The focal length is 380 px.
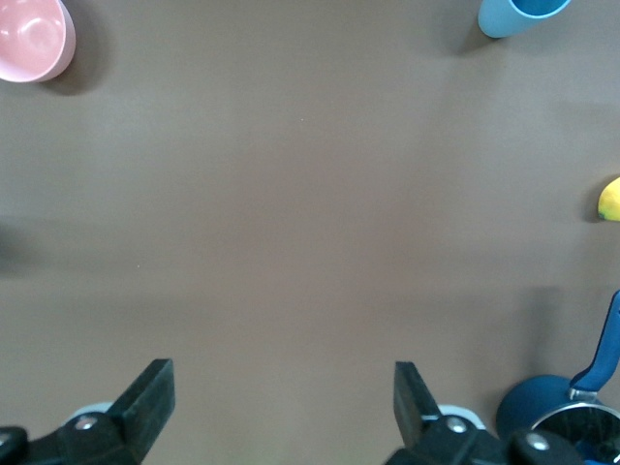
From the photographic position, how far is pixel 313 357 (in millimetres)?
605

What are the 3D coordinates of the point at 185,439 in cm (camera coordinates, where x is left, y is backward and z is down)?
(21.8, -64.0, 35.4)

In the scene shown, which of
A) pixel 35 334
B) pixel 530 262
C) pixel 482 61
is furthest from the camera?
pixel 35 334

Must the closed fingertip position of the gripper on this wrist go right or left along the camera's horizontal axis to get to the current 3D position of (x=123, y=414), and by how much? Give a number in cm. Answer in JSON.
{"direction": "left", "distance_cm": 4.6}

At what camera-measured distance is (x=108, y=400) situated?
2.063 ft

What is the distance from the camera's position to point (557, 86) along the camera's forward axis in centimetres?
51.8

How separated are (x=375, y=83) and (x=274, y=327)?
15.58 inches

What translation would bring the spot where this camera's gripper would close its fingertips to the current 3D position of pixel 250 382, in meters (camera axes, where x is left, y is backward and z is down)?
(0.091, -0.452, 0.184)

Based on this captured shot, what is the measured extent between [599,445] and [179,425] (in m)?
0.651

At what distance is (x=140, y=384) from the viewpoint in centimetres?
12.7

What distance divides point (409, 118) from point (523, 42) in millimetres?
183

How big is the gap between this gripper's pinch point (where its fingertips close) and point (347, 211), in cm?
41.0

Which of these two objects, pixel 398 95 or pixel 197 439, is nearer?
pixel 398 95

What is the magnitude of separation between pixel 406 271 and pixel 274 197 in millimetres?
230

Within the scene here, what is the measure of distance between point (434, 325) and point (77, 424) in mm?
558

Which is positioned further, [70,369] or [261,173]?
[70,369]

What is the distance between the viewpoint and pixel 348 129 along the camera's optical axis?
0.536 metres

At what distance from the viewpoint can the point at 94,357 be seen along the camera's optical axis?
0.614 metres

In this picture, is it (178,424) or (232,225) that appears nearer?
(232,225)

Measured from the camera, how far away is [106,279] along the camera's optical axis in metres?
0.588

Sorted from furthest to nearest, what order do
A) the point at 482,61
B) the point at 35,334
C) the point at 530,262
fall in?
the point at 35,334
the point at 530,262
the point at 482,61

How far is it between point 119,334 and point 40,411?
0.209 meters

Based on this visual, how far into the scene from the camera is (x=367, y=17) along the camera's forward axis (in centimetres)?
50.8

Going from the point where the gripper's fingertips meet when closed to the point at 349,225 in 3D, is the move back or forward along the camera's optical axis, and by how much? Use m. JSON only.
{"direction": "forward", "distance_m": 0.398}

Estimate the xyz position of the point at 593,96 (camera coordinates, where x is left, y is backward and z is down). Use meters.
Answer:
(-0.393, -0.519, -0.193)

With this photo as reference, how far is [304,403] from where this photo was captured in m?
0.621

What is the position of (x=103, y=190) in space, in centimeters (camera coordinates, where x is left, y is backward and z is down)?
(31.5, -56.1, -6.6)
